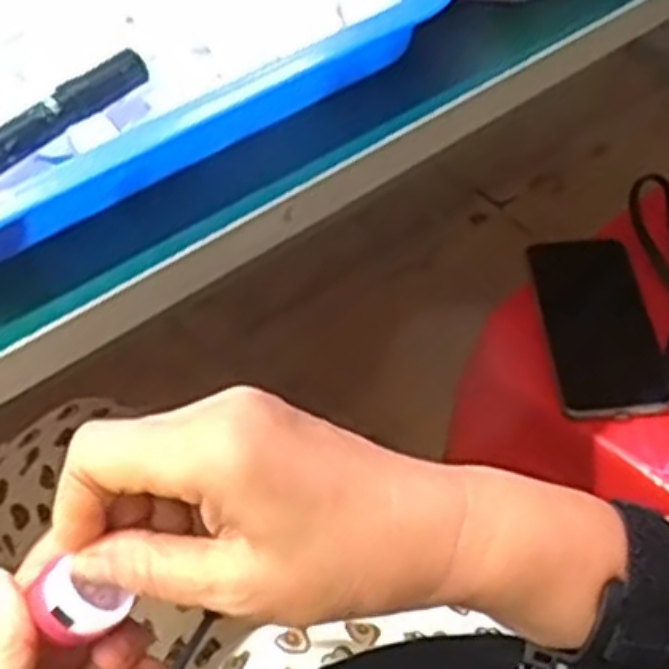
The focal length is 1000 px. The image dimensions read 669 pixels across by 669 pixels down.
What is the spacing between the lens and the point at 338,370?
4.453 feet

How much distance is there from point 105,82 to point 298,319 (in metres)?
0.94

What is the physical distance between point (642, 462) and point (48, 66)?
41.3 cm

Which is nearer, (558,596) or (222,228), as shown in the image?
(558,596)

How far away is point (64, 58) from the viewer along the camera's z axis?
45.2cm

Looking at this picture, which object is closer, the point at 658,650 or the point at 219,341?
the point at 658,650

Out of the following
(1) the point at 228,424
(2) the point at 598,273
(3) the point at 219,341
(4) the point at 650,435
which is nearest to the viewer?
(1) the point at 228,424

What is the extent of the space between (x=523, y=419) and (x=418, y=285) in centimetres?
73.9

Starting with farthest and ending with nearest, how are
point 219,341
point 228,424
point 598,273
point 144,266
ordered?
point 219,341 → point 598,273 → point 144,266 → point 228,424

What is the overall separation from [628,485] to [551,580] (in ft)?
1.06

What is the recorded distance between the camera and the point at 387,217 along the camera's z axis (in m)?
1.39

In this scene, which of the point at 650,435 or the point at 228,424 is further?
the point at 650,435

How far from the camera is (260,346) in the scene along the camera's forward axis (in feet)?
4.39

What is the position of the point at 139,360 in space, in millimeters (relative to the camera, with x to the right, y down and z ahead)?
(-233, 36, 1254)

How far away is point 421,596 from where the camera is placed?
30.4 cm

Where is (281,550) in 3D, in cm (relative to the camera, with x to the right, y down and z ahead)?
(-1.6, 6.4, 29.6)

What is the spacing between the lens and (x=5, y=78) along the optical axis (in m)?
0.45

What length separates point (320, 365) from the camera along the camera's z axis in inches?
53.30

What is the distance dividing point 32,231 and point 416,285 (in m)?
1.02

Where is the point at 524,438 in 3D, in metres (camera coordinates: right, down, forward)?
(0.127, 0.069, 0.654)

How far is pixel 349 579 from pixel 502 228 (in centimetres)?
114.3

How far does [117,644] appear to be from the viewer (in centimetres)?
34.4

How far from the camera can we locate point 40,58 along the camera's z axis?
1.489 ft
